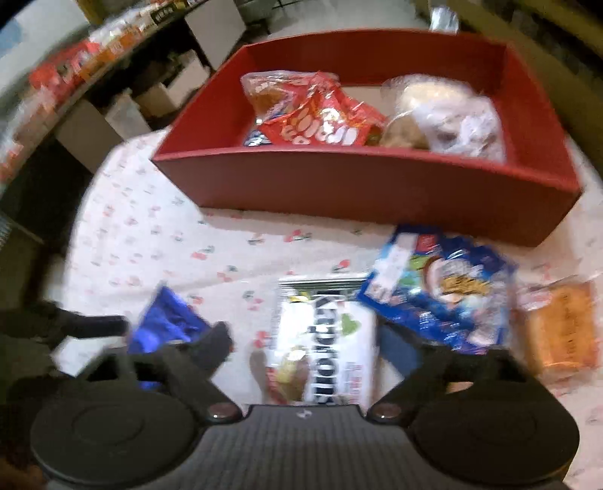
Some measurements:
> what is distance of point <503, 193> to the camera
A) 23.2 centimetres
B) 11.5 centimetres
B) 11.5 centimetres
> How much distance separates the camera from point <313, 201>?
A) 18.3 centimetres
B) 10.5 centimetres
A) 18.3 centimetres
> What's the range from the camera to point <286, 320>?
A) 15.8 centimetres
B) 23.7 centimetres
A) 15.8 centimetres
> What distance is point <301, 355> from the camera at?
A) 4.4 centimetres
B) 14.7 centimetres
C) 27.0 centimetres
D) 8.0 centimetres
B) 14.7 centimetres
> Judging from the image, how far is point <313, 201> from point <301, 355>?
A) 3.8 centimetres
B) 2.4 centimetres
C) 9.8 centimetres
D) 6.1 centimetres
C) 9.8 centimetres
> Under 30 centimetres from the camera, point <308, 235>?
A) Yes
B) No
A) Yes
